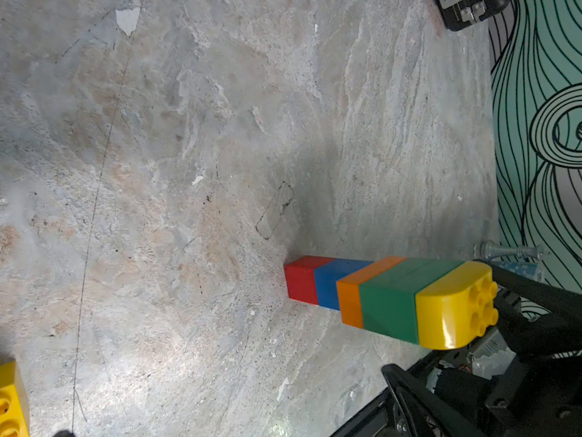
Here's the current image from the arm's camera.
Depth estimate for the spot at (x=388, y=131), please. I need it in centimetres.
43.2 cm, roughly.

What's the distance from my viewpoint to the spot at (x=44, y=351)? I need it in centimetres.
Looks like 18.4 cm.

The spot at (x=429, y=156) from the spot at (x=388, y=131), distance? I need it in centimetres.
The distance is about 9.4 cm.

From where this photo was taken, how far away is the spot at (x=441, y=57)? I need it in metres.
0.512 m, roughly.

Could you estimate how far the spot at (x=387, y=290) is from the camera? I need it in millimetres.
Approximately 225 mm.

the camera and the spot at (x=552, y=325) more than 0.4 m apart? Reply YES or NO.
NO.

